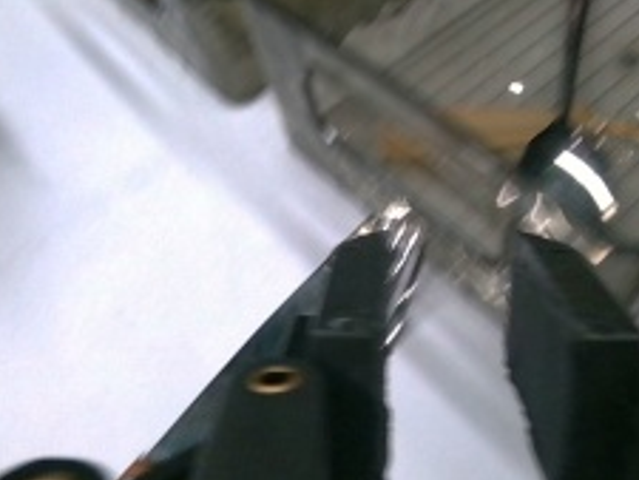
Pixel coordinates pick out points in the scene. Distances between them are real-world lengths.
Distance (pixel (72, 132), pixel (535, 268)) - 24 cm
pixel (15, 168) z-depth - 28 cm
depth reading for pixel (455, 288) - 20 cm
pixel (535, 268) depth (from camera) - 9 cm
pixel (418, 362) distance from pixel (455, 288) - 3 cm
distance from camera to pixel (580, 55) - 25 cm
